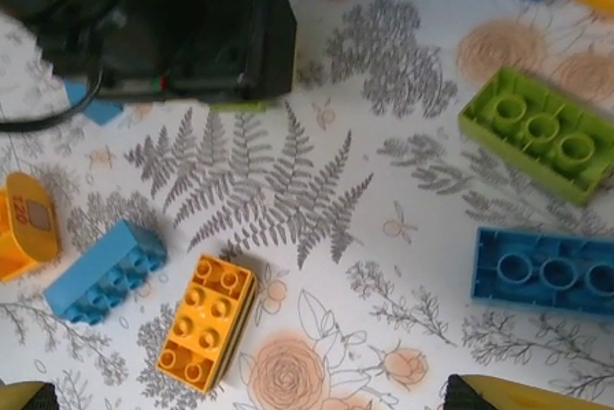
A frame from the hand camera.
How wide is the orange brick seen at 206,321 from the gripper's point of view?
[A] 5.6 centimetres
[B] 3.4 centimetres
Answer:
B
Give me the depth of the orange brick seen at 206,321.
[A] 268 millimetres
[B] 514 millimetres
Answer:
A
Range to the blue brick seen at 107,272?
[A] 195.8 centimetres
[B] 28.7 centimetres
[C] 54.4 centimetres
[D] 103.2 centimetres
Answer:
B
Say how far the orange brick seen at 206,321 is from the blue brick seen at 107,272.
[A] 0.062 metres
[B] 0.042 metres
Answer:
A
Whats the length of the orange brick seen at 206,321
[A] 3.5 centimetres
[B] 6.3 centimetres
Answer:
B
